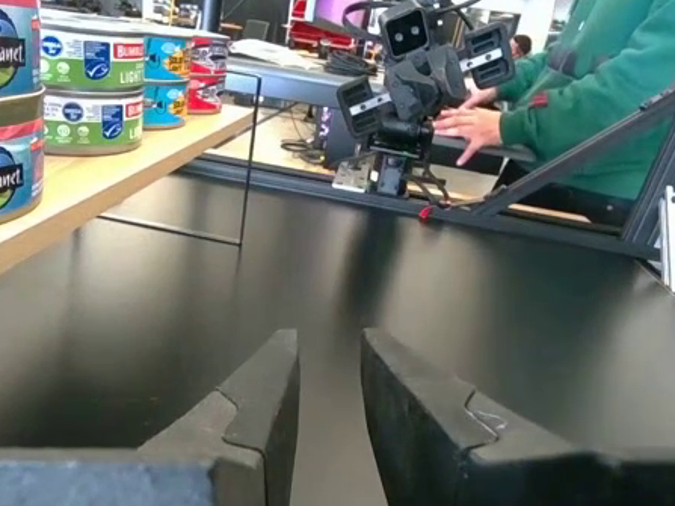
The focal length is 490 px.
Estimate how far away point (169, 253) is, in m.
0.53
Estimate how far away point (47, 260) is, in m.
0.48
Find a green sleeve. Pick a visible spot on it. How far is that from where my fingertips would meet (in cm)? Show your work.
Where the fingertips would meet: pixel (331, 348), depth ~ 11.0 cm
Green sleeve: pixel (532, 64), depth ~ 94.7 cm
Forward = object depth - fingertip depth = 94.7 - 11.0 = 83.7 cm
Right of the fingertips ~ 47.0 cm
Down from the fingertips ~ -40.8 cm
Total distance = sqrt(forward**2 + right**2 + down**2) = sqrt(83.7**2 + 47.0**2 + (-40.8)**2) = 104.3 cm
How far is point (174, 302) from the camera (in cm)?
44.5
